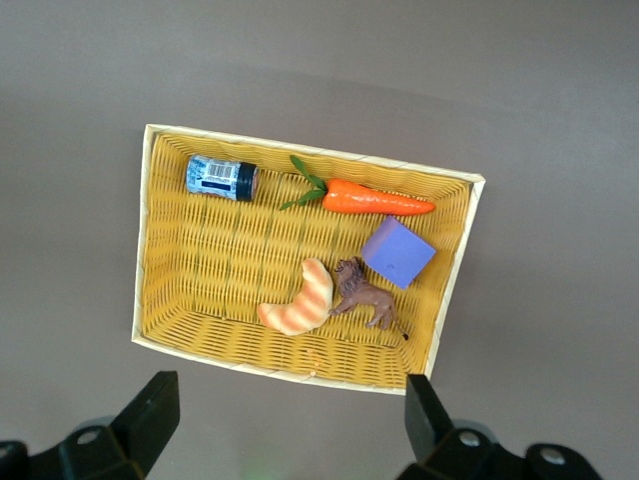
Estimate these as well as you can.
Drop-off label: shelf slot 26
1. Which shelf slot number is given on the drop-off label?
Slot 26
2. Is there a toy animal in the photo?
Yes, there is.
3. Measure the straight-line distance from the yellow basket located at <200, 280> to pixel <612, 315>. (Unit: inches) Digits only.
22.8
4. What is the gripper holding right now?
The gripper isn't holding anything; its jaws are open and empty.
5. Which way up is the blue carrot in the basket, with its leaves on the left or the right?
The carrot is orange, not blue, and its leaves are on the left.
